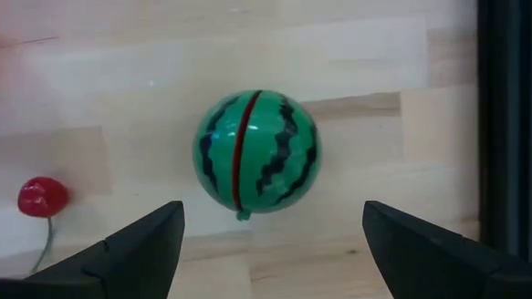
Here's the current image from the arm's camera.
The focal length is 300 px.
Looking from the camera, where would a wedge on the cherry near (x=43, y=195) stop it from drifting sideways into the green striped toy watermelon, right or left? right
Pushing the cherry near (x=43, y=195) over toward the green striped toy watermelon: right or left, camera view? right
